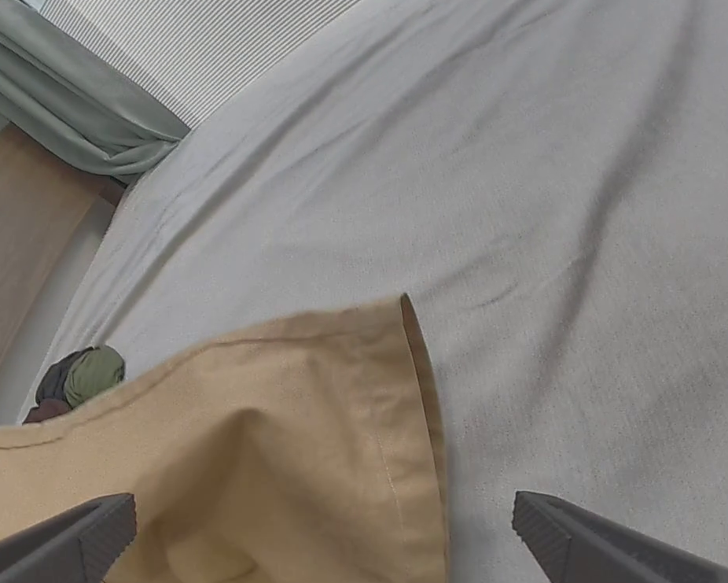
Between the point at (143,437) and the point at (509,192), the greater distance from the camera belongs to the point at (509,192).
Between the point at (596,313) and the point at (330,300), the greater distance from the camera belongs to the point at (330,300).
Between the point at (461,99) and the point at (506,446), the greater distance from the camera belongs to the point at (461,99).
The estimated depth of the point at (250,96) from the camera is 930mm.
